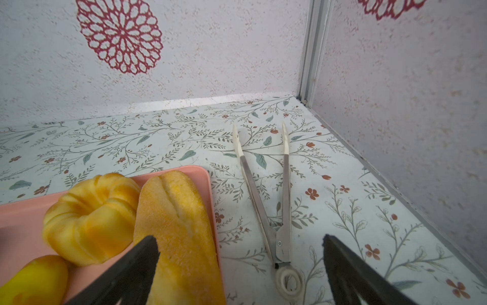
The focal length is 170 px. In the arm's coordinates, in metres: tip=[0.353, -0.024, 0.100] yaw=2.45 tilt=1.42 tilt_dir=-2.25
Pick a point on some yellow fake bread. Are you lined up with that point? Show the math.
Yellow fake bread: at (171, 211)
Going straight down, the gripper lands at: (247, 302)
Gap right in the picture ≈ -0.067 m
Gap up in the picture ≈ 0.051 m
Picture right, in the arm's axes = (cos(yaw), sin(yaw)) = (cos(2.45), sin(2.45)) = (-0.770, 0.638)
Picture up, in the arm's axes = (-sin(yaw), cos(yaw)) = (-0.638, -0.770)
Move = gap right · picture right + gap up · picture up = -0.067 · (-0.770, 0.638) + 0.051 · (-0.638, -0.770) = (0.019, -0.082) m
Target = tip + move = (0.353, -0.024) + (0.019, -0.082) = (0.372, -0.106) m
Distance to move = √(0.019² + (-0.082)²) = 0.084 m
Lined up (within 0.02 m)? 0.084 ≥ 0.02, so no
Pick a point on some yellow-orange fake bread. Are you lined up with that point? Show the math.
Yellow-orange fake bread: at (90, 219)
Going straight down, the gripper lands at: (247, 302)
Gap right in the picture ≈ -0.145 m
Gap up in the picture ≈ 0.048 m
Picture right, in the arm's axes = (cos(yaw), sin(yaw)) = (cos(2.45), sin(2.45)) = (-0.770, 0.638)
Picture up, in the arm's axes = (-sin(yaw), cos(yaw)) = (-0.638, -0.770)
Move = gap right · picture right + gap up · picture up = -0.145 · (-0.770, 0.638) + 0.048 · (-0.638, -0.770) = (0.081, -0.129) m
Target = tip + move = (0.353, -0.024) + (0.081, -0.129) = (0.434, -0.153) m
Distance to move = √(0.081² + (-0.129)²) = 0.152 m
Lined up (within 0.02 m)? 0.152 ≥ 0.02, so no
